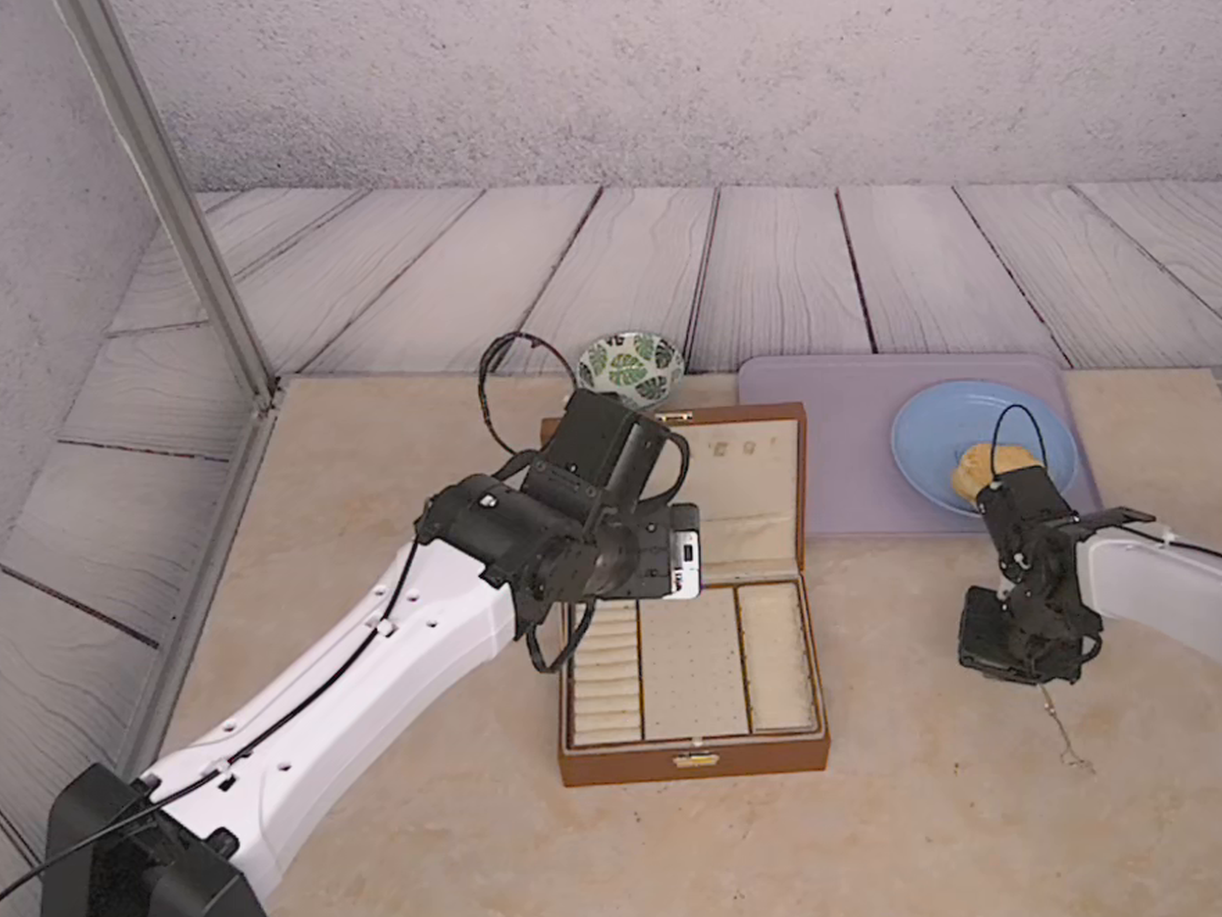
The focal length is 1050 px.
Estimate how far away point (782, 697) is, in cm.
92.1
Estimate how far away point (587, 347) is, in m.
1.208
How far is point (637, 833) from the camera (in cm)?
89.1
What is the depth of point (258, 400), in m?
1.262
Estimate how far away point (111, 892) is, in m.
0.467
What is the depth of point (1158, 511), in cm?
111.0
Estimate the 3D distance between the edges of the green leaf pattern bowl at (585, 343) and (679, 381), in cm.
11.7
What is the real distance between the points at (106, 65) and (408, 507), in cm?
49.8
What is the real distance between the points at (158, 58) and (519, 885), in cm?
80.8
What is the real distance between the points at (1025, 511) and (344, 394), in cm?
81.2
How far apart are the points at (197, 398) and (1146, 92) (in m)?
1.016
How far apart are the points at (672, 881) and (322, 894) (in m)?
0.287
